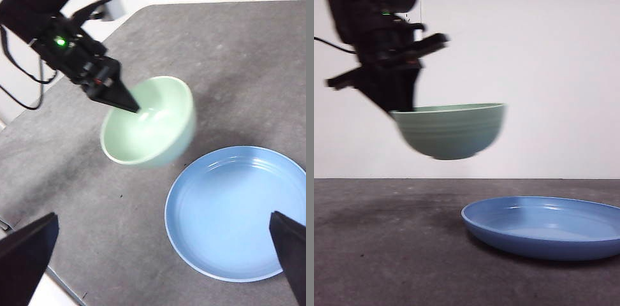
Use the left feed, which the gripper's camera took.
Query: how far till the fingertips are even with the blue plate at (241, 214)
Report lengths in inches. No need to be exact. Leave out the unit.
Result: 9
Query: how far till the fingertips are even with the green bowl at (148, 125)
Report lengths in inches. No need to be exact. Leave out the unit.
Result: 13
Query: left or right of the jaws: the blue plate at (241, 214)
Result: right
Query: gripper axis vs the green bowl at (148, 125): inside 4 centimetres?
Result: no
